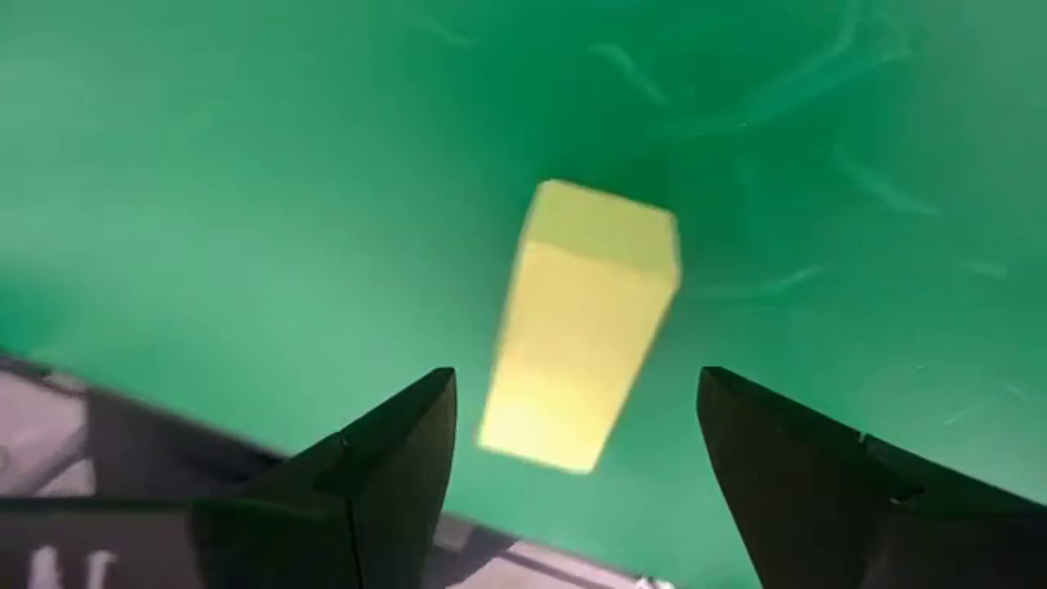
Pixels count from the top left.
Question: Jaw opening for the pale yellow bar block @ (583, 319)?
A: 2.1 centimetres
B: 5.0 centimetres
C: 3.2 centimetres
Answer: C: 3.2 centimetres

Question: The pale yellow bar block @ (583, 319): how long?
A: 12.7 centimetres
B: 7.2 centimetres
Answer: B: 7.2 centimetres

